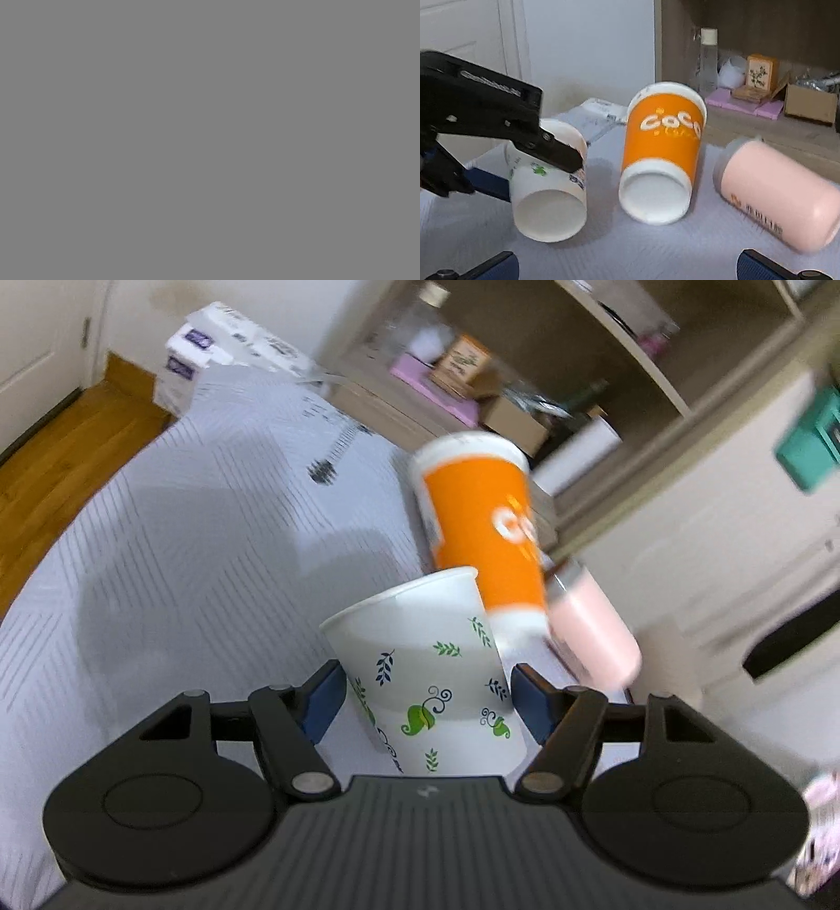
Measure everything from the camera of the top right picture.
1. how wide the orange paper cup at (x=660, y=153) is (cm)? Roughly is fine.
around 7 cm
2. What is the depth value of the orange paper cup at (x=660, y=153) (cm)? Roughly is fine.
around 27 cm
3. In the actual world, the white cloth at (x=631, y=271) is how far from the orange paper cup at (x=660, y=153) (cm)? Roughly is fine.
around 10 cm
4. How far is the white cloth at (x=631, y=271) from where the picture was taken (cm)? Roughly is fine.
around 25 cm
